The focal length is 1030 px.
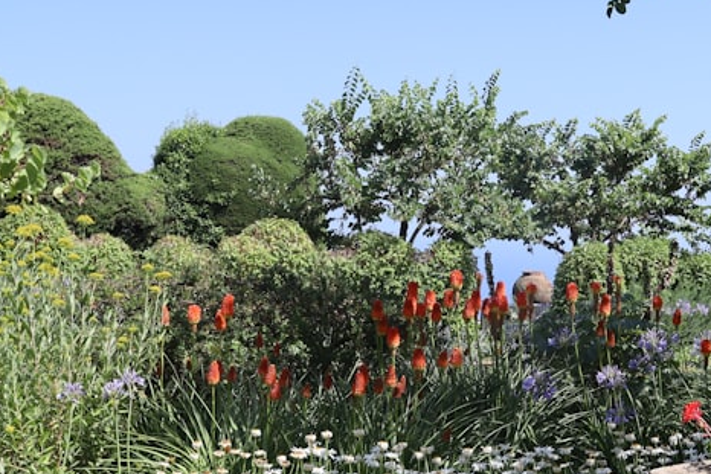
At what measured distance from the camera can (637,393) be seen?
245 inches

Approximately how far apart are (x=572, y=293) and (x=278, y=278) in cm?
264

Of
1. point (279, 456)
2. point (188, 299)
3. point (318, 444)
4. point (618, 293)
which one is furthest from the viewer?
point (188, 299)

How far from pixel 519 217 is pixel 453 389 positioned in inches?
491

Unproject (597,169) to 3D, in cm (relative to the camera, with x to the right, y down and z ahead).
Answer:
(466, -129, 1949)

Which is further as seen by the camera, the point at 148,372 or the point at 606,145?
the point at 606,145

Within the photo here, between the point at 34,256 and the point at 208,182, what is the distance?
518 inches

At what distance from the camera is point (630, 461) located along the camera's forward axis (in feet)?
18.7

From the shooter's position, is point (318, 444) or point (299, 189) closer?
point (318, 444)

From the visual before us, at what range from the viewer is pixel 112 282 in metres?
8.84

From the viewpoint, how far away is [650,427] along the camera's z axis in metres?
5.92

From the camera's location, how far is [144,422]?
593 centimetres

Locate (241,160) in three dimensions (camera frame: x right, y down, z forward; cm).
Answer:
(-220, -150, 2084)

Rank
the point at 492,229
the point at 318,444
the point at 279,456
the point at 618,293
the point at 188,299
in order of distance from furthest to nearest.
the point at 492,229 → the point at 188,299 → the point at 618,293 → the point at 318,444 → the point at 279,456

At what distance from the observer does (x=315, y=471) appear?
462 cm

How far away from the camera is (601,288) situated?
6.17 m

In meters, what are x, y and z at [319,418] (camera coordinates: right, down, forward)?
(-0.19, 1.02, 5.86)

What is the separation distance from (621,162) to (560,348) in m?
13.0

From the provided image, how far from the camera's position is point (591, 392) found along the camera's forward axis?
19.9ft

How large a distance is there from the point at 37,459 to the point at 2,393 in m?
0.52

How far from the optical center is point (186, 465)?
5.29 meters

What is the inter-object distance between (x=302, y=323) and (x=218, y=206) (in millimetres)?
12917
